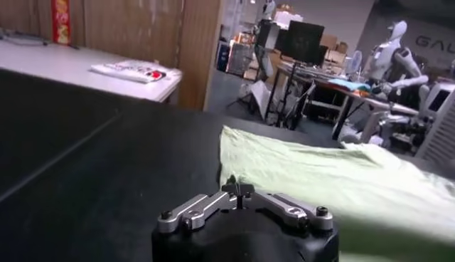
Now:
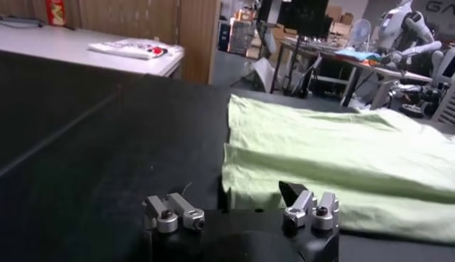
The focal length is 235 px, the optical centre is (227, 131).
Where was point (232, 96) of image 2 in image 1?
[225, 127]
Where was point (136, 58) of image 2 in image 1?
[135, 82]
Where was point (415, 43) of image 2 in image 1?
[404, 76]
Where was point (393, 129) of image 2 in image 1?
[375, 165]
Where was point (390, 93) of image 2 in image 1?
[380, 123]
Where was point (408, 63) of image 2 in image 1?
[398, 94]
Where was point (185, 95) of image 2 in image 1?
[180, 123]
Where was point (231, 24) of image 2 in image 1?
[231, 46]
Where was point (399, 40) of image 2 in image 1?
[389, 72]
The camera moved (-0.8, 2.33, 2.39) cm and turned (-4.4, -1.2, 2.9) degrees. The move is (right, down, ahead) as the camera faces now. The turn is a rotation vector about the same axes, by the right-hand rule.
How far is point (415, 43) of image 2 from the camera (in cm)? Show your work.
Match in image 1: (404, 76)
Lens distortion: small
Without the rotation = (404, 76) rotated by (4.4, 1.2, -2.9) degrees = (412, 46)
Shift in x = 412 - 415 = -3 px, too small to triangulate
Estimated depth ~ 239.4 cm
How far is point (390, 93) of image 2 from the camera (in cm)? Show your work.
Match in image 1: (380, 123)
Lens distortion: small
Without the rotation = (380, 123) rotated by (4.4, 1.2, -2.9) degrees = (387, 97)
Shift in y = 97 - 93 = 4 px, too small to triangulate
Estimated depth ~ 194.4 cm
